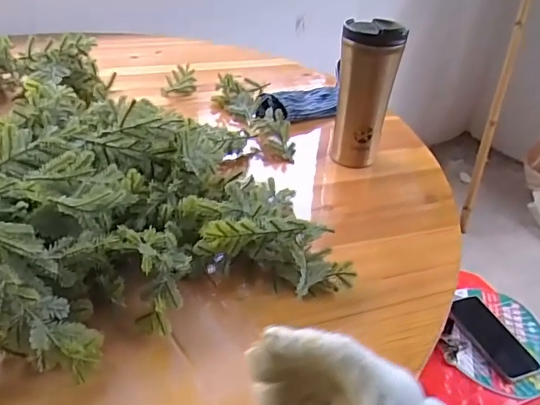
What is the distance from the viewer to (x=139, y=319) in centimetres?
41.7

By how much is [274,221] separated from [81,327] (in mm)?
193

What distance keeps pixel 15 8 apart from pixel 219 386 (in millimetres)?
1545

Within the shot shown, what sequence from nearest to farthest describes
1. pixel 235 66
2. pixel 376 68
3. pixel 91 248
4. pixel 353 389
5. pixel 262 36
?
pixel 353 389 → pixel 91 248 → pixel 376 68 → pixel 235 66 → pixel 262 36

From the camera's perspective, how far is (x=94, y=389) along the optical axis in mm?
360

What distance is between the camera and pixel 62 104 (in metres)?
0.593

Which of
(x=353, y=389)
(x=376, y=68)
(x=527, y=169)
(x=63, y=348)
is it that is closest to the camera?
(x=353, y=389)

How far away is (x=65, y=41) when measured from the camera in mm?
761

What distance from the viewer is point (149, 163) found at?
1.769 ft

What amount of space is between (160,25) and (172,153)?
1280 millimetres

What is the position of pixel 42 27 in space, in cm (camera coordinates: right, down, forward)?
(-74.2, -57.1, 152.0)

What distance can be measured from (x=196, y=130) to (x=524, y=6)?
170.6cm

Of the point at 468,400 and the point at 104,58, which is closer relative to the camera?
the point at 468,400

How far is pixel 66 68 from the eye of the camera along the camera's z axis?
74.0 cm

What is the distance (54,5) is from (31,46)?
0.891m

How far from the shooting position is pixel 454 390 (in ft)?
2.397

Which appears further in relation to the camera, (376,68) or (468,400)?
(468,400)

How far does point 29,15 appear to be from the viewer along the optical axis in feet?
4.900

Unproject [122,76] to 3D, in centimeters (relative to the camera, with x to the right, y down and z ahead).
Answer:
(-27.5, -23.5, 87.1)

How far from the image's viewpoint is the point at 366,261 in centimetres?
54.0

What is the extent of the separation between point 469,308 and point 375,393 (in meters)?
0.672

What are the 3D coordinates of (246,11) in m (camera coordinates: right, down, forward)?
(-0.084, -0.685, 1.672)

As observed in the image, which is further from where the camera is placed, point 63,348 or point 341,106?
point 341,106
